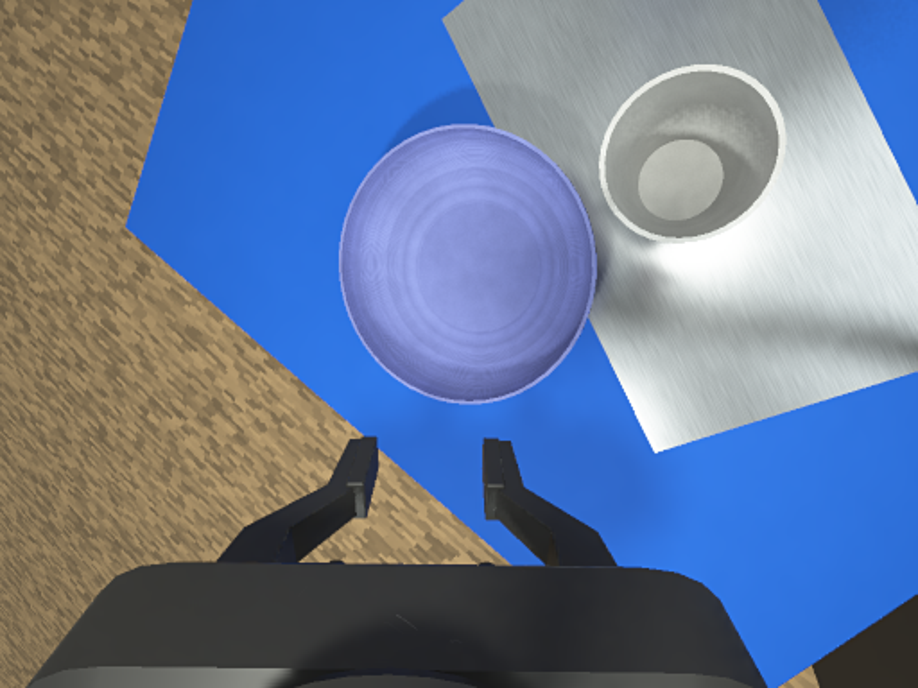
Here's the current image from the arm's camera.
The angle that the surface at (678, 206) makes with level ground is 0 deg.
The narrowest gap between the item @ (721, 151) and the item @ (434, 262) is 25 millimeters.
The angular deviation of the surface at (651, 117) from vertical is 7 deg.
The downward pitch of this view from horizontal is 65 deg.
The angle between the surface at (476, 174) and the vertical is 62 deg.
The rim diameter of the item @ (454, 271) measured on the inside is 210 millimeters.
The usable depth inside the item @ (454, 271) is 49 millimeters.
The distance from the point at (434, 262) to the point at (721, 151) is 235 millimeters.
